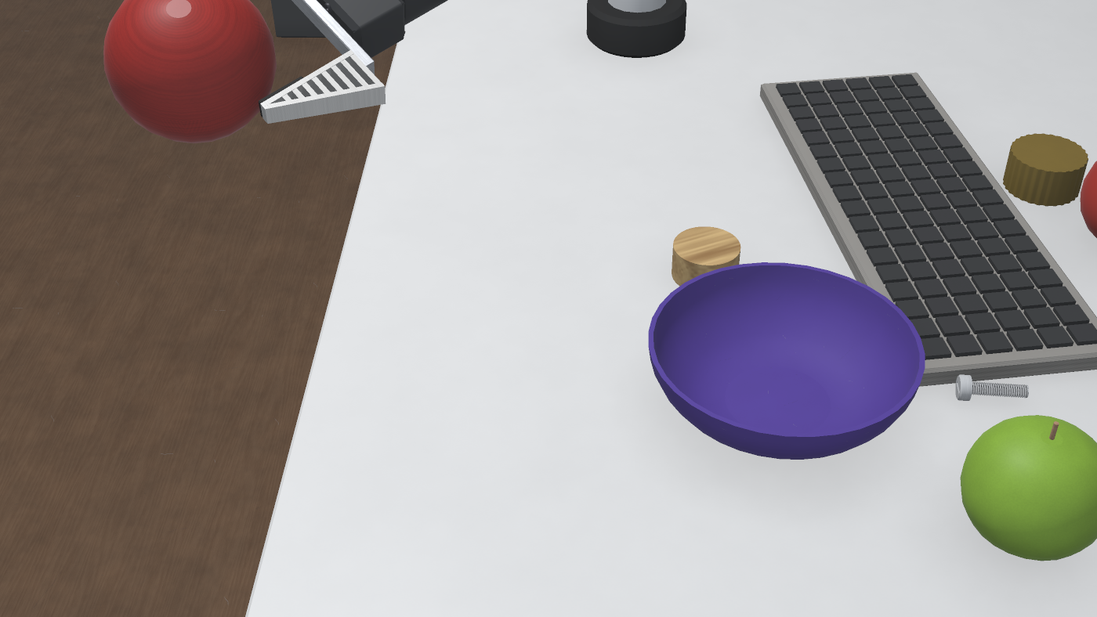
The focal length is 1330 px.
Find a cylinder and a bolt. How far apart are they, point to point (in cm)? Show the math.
Cylinder: pixel (703, 252), depth ≈ 86.5 cm
Bolt: pixel (986, 388), depth ≈ 77.8 cm
Offset in the image plane ≈ 17.6 cm
Depth offset = 86.5 - 77.8 = 8.7 cm
Straight-line distance = √(offset in the image plane² + depth offset²) = √(17.6² + 8.7²) = 19.6 cm
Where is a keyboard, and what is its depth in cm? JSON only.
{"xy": [932, 229], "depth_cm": 89.5}
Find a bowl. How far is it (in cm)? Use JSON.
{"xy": [785, 359], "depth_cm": 80.9}
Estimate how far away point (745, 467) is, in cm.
74.3
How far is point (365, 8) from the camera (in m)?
0.68
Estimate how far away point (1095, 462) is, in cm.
65.4
